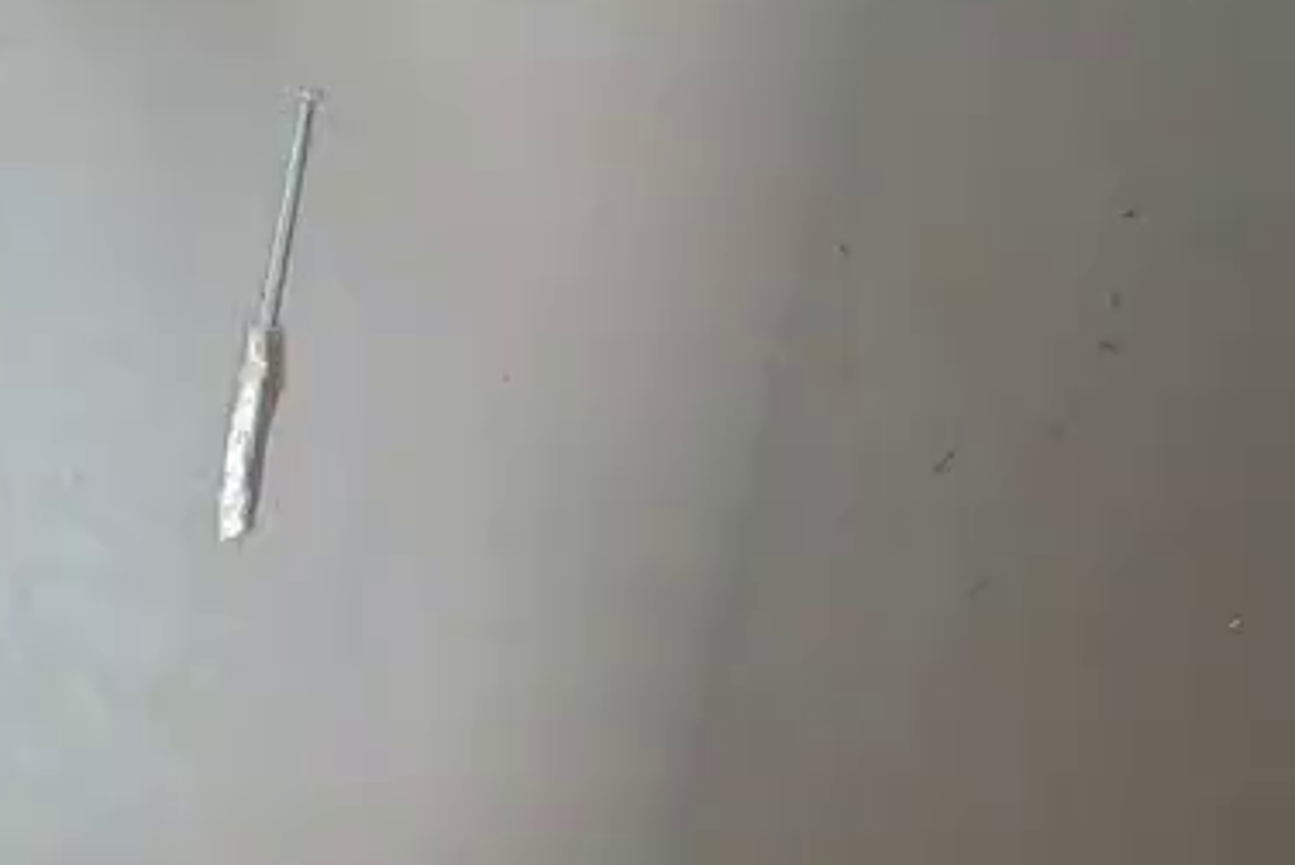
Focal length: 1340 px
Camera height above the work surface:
584mm
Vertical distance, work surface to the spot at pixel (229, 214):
0mm
